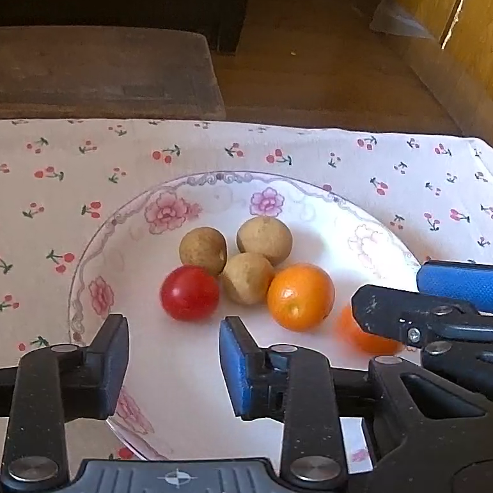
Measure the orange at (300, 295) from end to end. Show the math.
Physical span ≈ 3.3 cm
Endpoints: (285, 327), (316, 266)
Apparent span = sqrt((316 - 285)^2 + (327 - 266)^2) = 68 px
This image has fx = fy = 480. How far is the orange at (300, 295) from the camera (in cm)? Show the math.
Depth = focal length * physical span / apparent span = 480 * 3.3 / 68 = 23.3 cm
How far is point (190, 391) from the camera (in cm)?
20.7
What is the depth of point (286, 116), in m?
0.836
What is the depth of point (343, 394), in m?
0.092
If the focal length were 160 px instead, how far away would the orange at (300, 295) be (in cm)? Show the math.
Depth = focal length * physical span / apparent span = 160 * 3.3 / 68 = 7.8 cm
